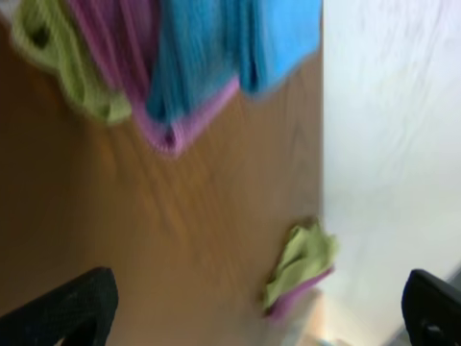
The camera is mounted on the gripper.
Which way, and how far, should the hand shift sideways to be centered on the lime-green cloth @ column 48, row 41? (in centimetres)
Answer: 9.0 to the left
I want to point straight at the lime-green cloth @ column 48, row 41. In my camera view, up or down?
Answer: up
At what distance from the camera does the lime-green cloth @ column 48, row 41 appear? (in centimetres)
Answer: 13.4
